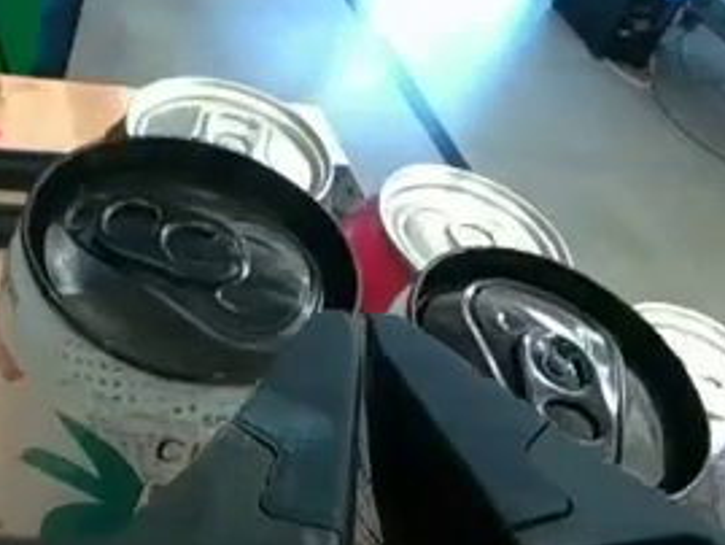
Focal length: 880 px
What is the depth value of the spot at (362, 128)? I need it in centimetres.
241
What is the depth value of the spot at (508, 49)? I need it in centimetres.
313
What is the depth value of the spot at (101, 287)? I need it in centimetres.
13
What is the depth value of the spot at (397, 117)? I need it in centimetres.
251
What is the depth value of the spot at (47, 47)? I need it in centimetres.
184
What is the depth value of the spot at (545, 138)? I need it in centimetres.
272
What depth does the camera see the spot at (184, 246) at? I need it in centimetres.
14
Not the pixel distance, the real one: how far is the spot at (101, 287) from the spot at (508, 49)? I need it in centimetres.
315
